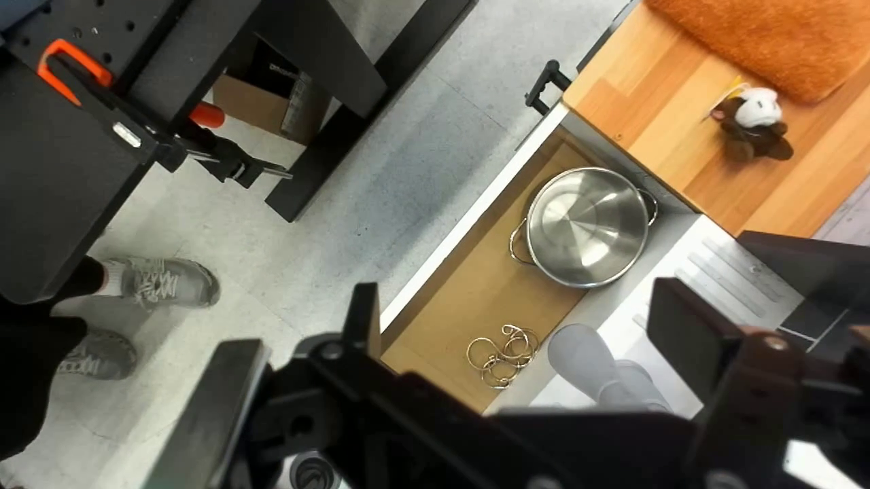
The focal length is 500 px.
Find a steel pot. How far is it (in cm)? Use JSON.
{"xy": [587, 221], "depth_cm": 52.8}
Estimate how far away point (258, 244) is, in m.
1.056
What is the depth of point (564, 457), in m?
0.078
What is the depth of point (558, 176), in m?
0.502
